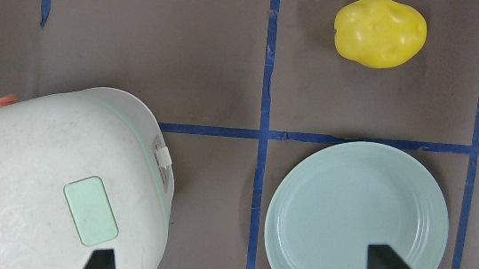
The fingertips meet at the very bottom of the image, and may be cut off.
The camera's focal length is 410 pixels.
Q: Is the cooker near column 37, row 195 less than 8.3 centimetres away from the gripper tips or not?
A: no
